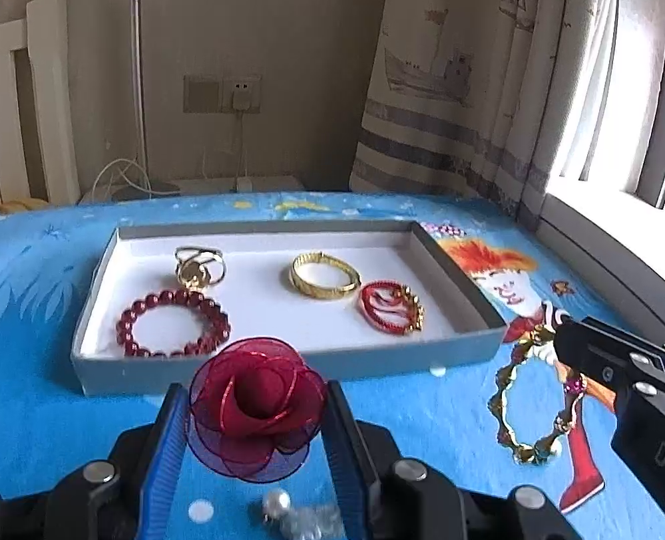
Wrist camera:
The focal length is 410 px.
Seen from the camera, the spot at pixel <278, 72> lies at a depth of 86.4 centimetres.
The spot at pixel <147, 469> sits 6.6 centimetres from the camera.
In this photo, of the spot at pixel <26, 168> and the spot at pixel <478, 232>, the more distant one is the spot at pixel <26, 168>.
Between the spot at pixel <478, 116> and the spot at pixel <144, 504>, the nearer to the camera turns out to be the spot at pixel <144, 504>.
